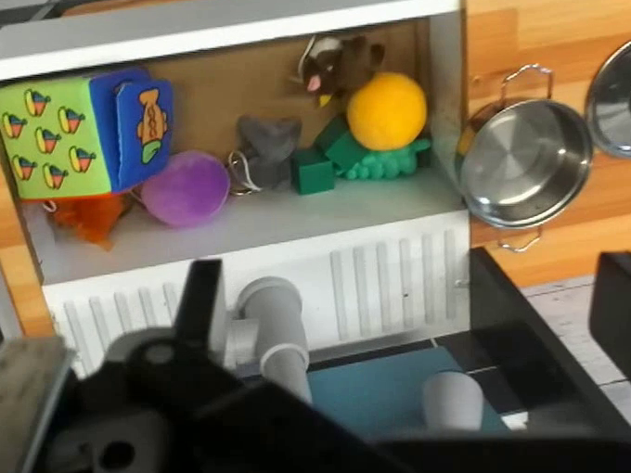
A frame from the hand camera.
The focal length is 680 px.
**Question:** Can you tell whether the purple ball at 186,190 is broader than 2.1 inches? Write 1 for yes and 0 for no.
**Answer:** 1

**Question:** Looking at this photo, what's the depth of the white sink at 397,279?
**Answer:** approximately 21.0 inches

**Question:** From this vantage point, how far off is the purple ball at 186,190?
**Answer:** approximately 20.9 inches

